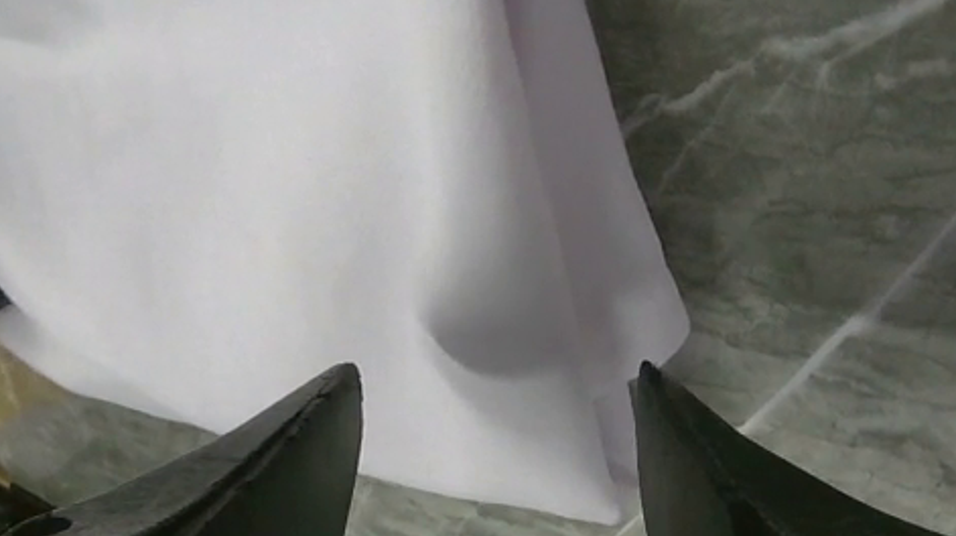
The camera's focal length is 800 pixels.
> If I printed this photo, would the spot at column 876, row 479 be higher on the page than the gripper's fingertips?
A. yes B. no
B.
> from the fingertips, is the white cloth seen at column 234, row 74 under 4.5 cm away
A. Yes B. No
B.
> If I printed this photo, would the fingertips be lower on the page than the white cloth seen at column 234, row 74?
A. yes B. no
A.
